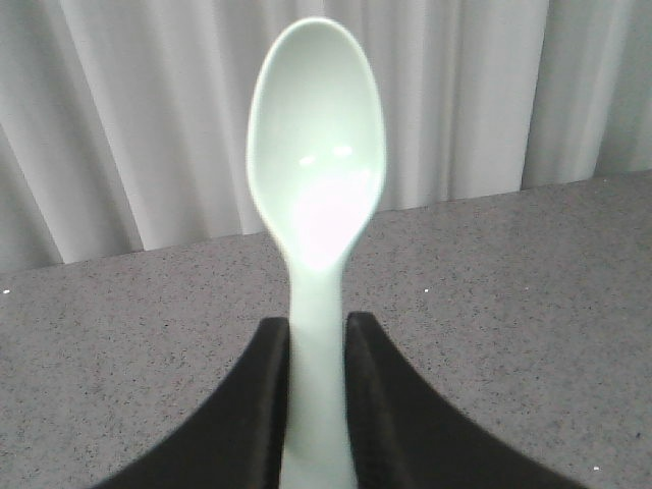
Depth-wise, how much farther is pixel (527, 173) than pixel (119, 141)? 14.7 cm
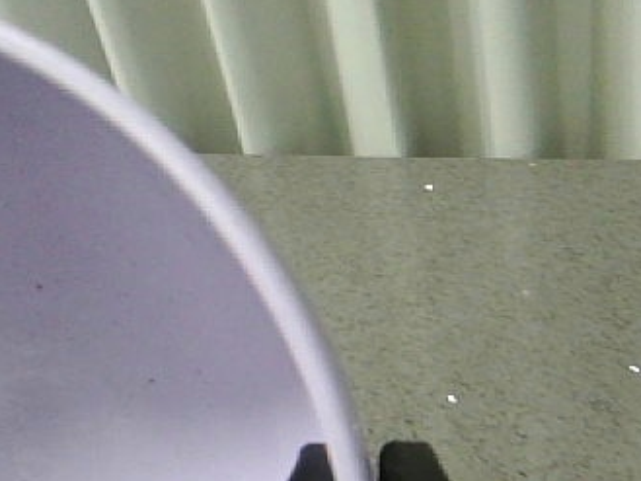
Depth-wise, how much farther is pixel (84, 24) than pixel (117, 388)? 86.7 cm
